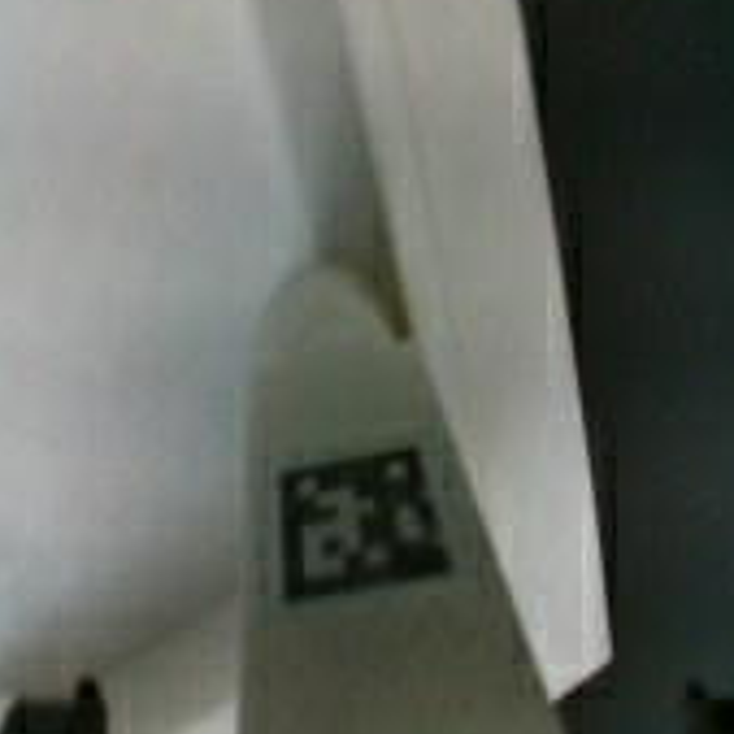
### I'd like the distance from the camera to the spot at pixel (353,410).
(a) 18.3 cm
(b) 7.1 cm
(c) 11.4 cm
c

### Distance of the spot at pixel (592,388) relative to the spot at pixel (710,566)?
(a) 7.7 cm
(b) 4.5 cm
b

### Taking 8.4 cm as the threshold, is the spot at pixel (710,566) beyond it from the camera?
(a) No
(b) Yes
b

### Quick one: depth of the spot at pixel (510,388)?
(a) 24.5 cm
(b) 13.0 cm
b

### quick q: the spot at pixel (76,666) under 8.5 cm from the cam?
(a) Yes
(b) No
b

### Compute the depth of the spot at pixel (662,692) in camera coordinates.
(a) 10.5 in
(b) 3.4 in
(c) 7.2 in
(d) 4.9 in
c

